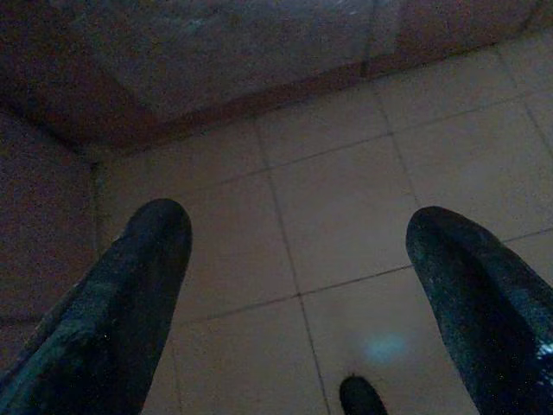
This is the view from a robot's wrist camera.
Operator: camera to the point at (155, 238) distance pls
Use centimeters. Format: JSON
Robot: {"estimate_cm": 8.0}
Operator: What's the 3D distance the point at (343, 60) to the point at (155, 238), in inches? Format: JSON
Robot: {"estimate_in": 29.3}
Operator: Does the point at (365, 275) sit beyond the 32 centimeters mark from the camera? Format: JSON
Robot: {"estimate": true}
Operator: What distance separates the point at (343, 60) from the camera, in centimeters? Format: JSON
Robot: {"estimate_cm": 73.5}
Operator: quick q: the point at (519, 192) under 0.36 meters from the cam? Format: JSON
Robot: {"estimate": false}
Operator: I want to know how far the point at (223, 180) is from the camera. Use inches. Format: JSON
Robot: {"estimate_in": 33.4}
